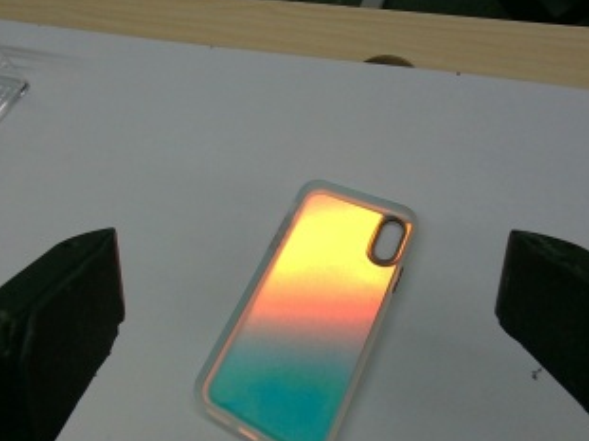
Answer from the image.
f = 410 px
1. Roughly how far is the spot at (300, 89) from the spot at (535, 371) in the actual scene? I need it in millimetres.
229
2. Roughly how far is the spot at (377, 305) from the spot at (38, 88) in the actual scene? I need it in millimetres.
340
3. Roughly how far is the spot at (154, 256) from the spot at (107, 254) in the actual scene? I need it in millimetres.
188
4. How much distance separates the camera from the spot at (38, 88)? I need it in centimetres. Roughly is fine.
35
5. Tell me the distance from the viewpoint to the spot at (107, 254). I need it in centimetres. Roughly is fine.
8
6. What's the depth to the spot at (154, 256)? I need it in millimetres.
255
